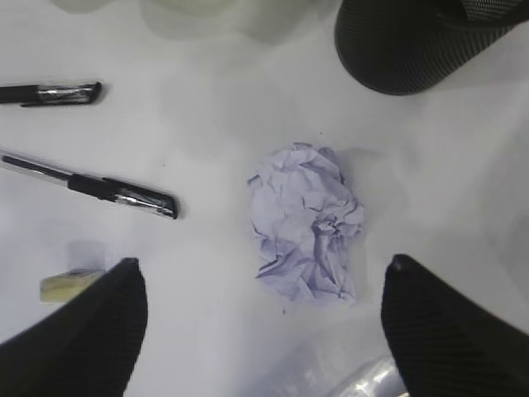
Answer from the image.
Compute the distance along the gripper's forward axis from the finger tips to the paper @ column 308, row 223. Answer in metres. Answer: 0.079 metres
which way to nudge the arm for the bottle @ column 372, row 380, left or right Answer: right
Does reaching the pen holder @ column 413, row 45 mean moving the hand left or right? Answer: right
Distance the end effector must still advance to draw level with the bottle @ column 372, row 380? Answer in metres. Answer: 0.070 metres
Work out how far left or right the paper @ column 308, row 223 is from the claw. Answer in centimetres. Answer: right by 2.5 centimetres
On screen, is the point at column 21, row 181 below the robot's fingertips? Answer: no
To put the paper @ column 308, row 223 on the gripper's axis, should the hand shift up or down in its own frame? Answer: down
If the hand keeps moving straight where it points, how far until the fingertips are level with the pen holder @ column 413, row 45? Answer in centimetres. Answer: 9.0 centimetres
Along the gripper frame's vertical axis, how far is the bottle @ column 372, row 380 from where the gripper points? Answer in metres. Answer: down by 0.134 metres
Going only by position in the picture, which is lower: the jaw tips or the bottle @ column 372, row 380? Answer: the bottle @ column 372, row 380
